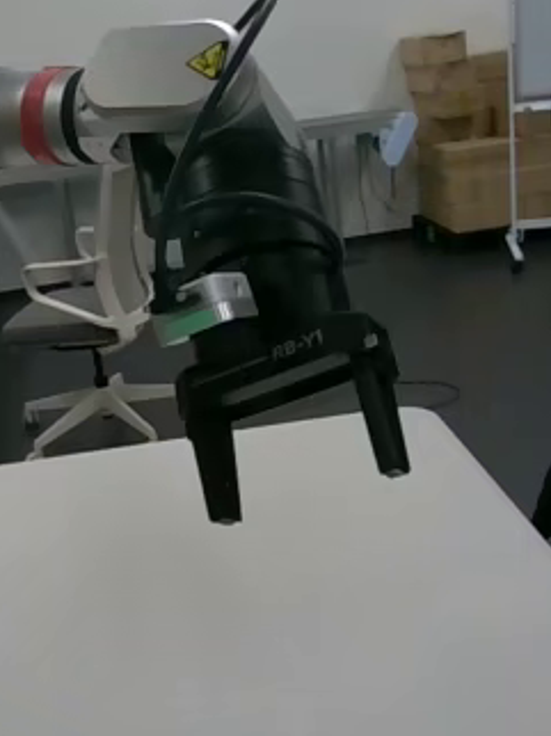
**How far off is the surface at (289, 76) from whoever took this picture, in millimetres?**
around 4940 mm

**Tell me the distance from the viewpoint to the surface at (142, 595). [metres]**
around 0.913 m

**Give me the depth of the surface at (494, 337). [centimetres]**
around 373.6 cm

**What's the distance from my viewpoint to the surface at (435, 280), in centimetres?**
around 461.1 cm

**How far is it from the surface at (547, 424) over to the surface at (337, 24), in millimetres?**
around 2868 mm

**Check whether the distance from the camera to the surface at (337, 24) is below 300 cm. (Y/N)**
N

